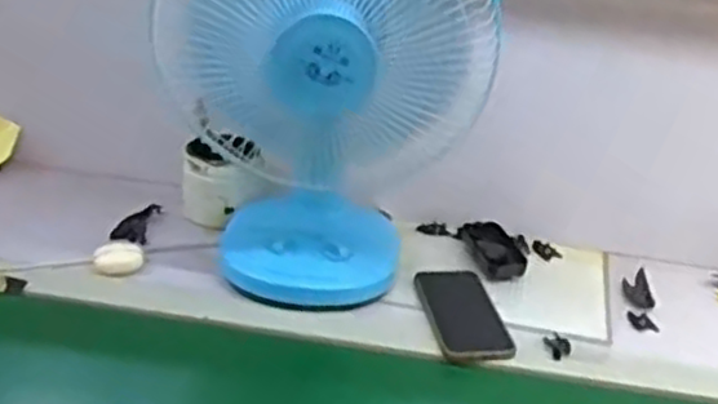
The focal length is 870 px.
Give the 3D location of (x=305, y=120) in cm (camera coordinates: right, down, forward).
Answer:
(-5.4, -8.3, 89.0)

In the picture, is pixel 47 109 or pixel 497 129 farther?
pixel 47 109

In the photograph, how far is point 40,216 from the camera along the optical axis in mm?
1088

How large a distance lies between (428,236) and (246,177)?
0.775 feet

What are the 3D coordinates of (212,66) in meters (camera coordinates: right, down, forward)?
(-0.148, -0.138, 0.890)

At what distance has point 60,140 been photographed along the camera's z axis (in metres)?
1.492

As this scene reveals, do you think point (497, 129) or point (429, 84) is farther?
point (497, 129)

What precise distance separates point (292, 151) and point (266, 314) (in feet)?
0.588

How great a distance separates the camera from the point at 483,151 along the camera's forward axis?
3.548ft

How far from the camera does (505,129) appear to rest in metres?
1.066

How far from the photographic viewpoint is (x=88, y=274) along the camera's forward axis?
968 millimetres

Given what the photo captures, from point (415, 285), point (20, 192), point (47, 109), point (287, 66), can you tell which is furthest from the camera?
point (47, 109)

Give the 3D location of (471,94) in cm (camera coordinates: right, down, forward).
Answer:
(11.4, -10.8, 86.8)

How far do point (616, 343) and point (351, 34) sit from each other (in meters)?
0.437

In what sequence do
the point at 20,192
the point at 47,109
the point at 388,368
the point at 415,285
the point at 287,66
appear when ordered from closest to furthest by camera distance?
the point at 287,66, the point at 388,368, the point at 415,285, the point at 20,192, the point at 47,109

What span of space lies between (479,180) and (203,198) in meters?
0.343

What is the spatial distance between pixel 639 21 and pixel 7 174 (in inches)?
32.59

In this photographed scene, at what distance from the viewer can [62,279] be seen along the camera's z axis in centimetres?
96.3

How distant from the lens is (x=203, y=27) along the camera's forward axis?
860mm

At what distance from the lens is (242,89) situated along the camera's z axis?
889 millimetres

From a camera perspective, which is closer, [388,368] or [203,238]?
[388,368]

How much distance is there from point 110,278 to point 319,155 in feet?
0.860

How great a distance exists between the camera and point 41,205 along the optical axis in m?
1.107
